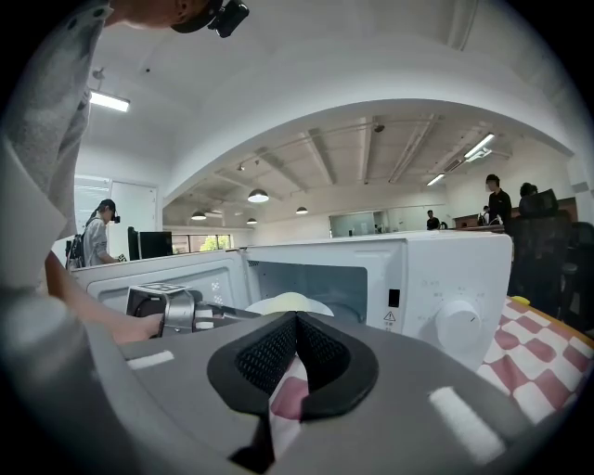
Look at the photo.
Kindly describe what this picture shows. The picture shows a wide-angle view past a black gripper towards an open white microwave with a pale rounded item in front of its opening, in a bright room with several people in the background.
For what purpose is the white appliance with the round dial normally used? It is normally used for heating food.
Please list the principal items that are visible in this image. A black gripper, an open white microwave, a checked cloth, several people, dark chairs and ceiling lights are visible.
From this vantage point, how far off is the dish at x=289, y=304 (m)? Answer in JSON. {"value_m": 0.22}
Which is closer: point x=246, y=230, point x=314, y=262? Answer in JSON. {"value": "point x=314, y=262"}
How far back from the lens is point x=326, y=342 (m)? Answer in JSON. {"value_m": 0.07}
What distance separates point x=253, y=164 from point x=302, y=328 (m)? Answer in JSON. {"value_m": 4.08}
